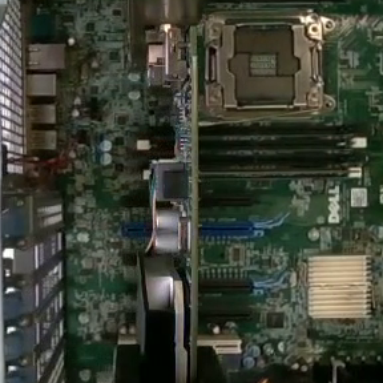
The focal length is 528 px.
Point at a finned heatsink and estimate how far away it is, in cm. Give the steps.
Location: (339, 282)
Endpoints: (339, 255), (339, 319)
Size in pixels = 319 - 255 = 64 px
Physical size ≈ 4.5 cm
Distance from the camera = focal length × physical size / size in pixels = 528 × 4.5 / 64 = 37.1 cm
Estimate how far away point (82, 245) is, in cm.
37.5
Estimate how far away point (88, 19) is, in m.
0.373
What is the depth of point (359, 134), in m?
0.357
